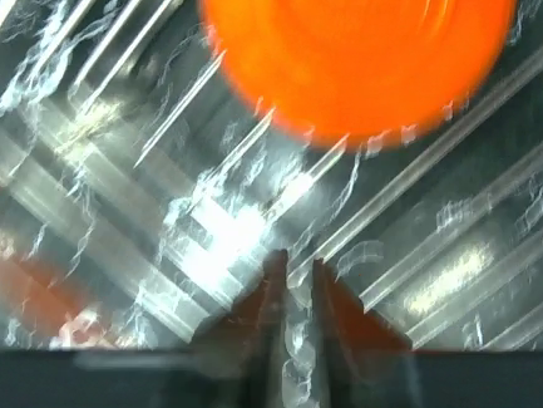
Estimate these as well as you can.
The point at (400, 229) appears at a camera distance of 24 centimeters.
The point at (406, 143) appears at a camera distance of 23 centimeters.
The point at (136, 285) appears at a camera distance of 28 centimeters.
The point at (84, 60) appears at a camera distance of 24 centimeters.
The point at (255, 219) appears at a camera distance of 25 centimeters.
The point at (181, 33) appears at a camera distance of 23 centimeters.
